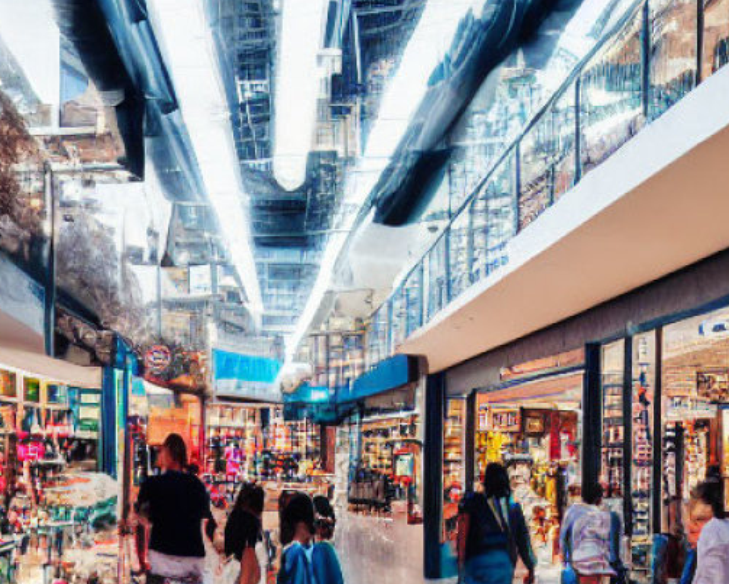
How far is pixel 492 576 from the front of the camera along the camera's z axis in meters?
9.03

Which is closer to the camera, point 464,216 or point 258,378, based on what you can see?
point 464,216

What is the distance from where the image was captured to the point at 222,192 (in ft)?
57.0

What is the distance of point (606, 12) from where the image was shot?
1193cm

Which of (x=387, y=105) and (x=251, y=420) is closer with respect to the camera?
(x=387, y=105)

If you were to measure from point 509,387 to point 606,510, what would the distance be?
38.1 ft

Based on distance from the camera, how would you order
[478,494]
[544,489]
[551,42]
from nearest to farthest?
[478,494], [551,42], [544,489]

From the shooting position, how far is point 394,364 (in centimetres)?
2447

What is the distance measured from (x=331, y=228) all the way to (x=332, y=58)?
8946 millimetres

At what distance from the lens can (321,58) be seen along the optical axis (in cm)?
1151

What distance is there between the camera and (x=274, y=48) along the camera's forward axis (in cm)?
1131

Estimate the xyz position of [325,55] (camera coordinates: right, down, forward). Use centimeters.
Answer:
(-30, -183, 1144)

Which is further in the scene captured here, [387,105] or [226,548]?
[387,105]

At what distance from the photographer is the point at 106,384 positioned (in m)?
15.3

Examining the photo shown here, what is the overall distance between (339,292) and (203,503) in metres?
19.9

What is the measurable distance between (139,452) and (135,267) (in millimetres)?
4378

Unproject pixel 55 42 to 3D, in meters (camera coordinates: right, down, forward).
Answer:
(-1.96, -1.59, 9.58)

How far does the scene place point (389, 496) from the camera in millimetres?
38190

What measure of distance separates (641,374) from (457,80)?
3.77 m

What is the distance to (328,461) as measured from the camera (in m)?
63.1

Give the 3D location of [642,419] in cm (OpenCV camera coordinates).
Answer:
(278, 128, 1460)

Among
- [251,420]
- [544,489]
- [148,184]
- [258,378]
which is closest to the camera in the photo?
[148,184]

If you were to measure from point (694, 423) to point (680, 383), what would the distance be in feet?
1.32
